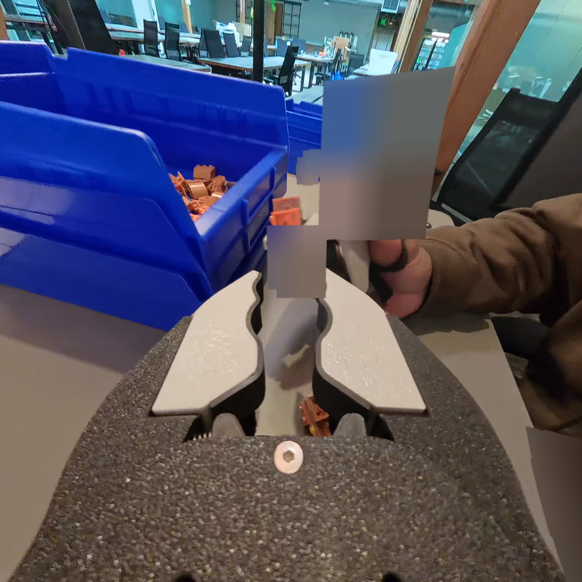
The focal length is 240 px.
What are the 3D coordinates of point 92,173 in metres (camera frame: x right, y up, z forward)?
(-0.099, 0.058, 0.122)

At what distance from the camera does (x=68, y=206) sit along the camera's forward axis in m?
0.142

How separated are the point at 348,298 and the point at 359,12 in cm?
725.2

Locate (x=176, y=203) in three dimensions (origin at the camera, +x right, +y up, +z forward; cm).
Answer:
(-5.7, 4.4, 12.2)

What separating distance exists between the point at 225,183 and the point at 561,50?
4.223m

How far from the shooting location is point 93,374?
0.204 m

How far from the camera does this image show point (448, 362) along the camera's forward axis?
25.4 cm

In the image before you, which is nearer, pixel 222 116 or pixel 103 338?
pixel 103 338

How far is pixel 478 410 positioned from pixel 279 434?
0.161 meters

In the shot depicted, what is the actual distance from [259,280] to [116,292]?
152mm

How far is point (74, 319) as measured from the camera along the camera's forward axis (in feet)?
0.777

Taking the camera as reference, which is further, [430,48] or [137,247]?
[430,48]

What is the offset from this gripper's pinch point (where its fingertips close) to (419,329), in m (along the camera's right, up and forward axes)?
(0.149, -0.054, 0.137)

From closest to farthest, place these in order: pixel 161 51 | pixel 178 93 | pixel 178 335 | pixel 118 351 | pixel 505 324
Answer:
pixel 178 335, pixel 118 351, pixel 178 93, pixel 505 324, pixel 161 51

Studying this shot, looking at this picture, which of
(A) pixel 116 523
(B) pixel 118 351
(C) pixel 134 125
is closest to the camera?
(A) pixel 116 523

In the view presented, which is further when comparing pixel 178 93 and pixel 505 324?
pixel 505 324

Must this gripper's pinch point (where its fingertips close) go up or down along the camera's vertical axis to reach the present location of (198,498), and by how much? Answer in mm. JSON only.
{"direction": "down", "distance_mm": 47}

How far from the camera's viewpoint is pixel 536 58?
271.1 centimetres

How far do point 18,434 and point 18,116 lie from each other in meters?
0.200

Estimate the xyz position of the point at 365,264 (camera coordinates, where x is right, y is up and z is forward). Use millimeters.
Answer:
(53, 19, 172)

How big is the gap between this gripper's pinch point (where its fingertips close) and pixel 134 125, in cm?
31.2

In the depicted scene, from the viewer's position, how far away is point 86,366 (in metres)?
0.207

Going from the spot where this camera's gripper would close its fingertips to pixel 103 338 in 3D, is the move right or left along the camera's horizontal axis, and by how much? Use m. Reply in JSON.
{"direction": "left", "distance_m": 0.174}

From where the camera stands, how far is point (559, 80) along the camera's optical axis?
243.1 centimetres

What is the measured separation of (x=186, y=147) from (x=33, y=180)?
0.203 m

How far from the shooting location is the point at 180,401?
0.064 metres

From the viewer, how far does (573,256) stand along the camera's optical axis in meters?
0.274
